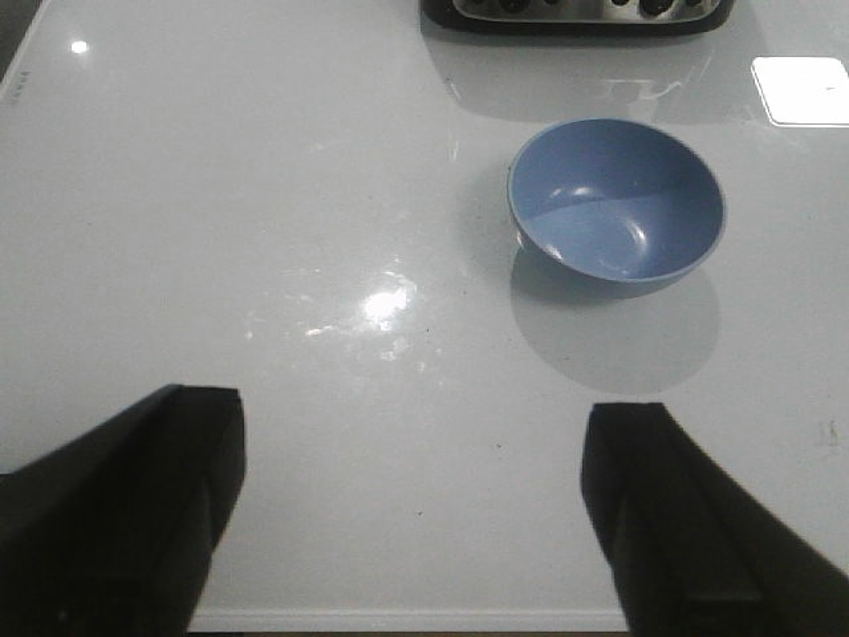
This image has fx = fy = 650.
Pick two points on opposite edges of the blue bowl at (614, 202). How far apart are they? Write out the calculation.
Real size ≈ 13.3 cm
Edges: (517, 158), (712, 248)
Apparent size = √((712 - 517)² + (248 - 158)²) = 215 px
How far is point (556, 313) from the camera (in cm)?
42.4
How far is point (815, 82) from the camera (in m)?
0.54
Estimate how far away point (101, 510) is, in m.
0.08
